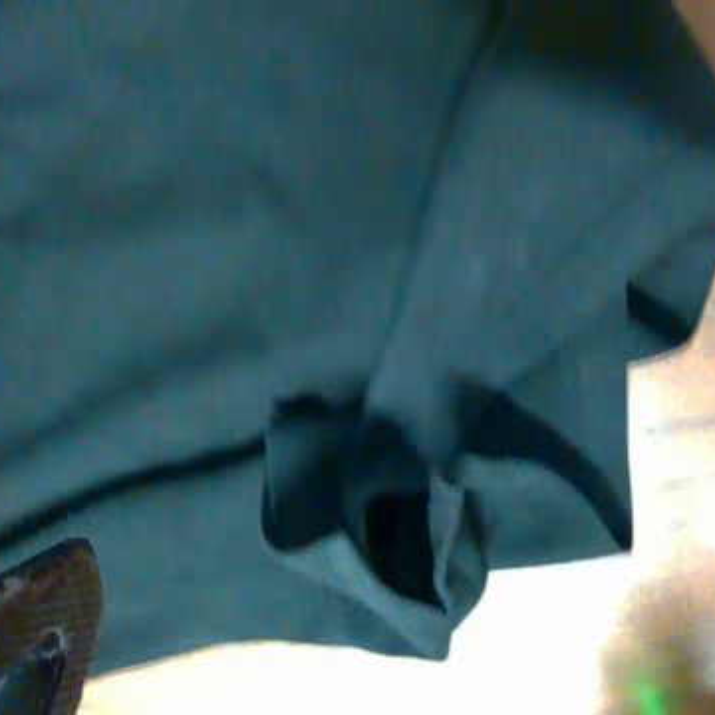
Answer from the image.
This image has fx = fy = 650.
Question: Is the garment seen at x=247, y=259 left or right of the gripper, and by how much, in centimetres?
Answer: 6.1 centimetres left

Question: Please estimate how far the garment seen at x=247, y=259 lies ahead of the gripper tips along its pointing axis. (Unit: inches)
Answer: 6.2 inches

